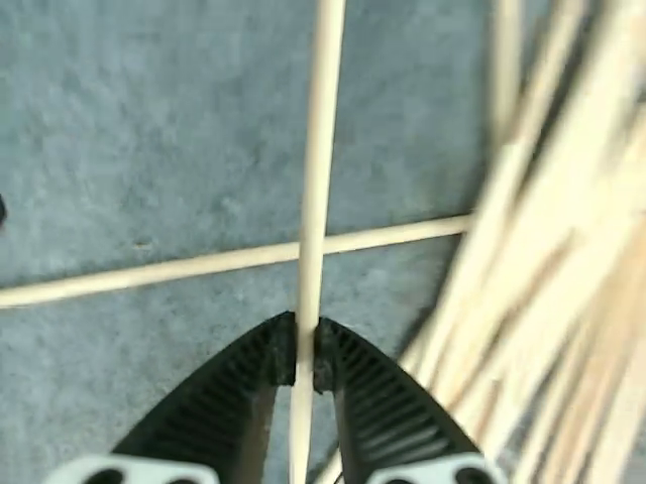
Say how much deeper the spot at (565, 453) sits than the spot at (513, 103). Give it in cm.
2.7 cm.
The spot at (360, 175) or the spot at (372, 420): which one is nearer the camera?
The spot at (372, 420).
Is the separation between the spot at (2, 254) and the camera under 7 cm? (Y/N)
N.
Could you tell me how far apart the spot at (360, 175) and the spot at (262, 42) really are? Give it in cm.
5.0 cm.
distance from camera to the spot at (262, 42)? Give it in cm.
13.7 cm.
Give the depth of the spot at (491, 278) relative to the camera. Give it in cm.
15.6 cm.
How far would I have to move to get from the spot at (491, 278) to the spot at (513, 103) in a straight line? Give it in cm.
5.8 cm.
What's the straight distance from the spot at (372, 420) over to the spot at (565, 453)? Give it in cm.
12.3 cm.
